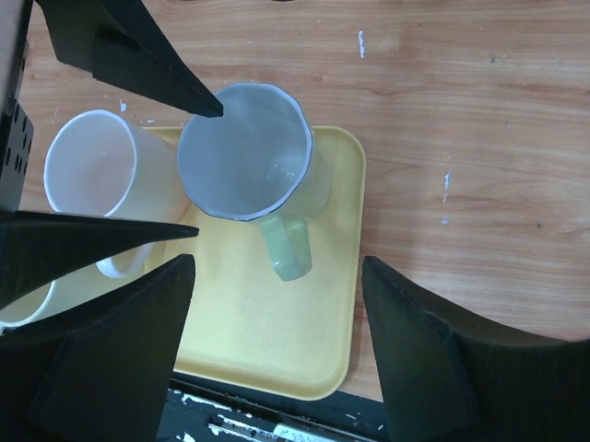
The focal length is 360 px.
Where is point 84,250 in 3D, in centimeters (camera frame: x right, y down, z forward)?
(-7.0, 1.1, 12.0)

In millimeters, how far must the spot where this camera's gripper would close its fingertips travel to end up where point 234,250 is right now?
178

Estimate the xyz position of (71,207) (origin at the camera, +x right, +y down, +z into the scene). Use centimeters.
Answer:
(-17.6, -0.9, 28.3)

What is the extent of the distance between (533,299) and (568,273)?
30 millimetres

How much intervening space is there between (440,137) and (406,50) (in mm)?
83

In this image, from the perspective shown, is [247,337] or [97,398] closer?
[97,398]

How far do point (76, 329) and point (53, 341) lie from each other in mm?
10

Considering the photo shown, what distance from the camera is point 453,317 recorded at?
84 millimetres

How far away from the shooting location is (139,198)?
27.9cm

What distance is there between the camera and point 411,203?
0.940ft

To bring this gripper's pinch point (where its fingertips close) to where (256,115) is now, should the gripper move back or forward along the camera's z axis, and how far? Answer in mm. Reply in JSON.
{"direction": "forward", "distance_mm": 86}

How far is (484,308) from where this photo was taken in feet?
0.862

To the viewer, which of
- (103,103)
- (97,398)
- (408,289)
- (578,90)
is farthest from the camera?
(103,103)

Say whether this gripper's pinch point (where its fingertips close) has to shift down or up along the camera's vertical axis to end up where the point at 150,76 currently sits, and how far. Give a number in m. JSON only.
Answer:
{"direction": "up", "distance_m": 0.082}

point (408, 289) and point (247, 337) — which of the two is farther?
point (247, 337)

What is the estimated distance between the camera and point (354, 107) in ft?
1.016

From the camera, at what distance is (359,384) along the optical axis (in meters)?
0.280

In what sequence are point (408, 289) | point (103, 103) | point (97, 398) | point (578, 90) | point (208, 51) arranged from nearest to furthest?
point (97, 398) < point (408, 289) < point (578, 90) < point (208, 51) < point (103, 103)

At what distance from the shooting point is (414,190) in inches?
11.31

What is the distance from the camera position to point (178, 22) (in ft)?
1.225

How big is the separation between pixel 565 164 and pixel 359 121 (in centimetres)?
15.7

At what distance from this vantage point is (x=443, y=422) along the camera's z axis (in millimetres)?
73

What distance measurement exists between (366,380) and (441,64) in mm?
263

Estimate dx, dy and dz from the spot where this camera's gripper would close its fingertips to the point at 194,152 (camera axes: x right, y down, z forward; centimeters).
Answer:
(-5.4, -6.1, 7.4)

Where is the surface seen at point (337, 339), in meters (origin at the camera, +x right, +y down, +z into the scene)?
(0.036, 0.096, 0.286)

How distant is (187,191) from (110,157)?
0.157m

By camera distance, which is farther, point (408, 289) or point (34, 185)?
point (34, 185)
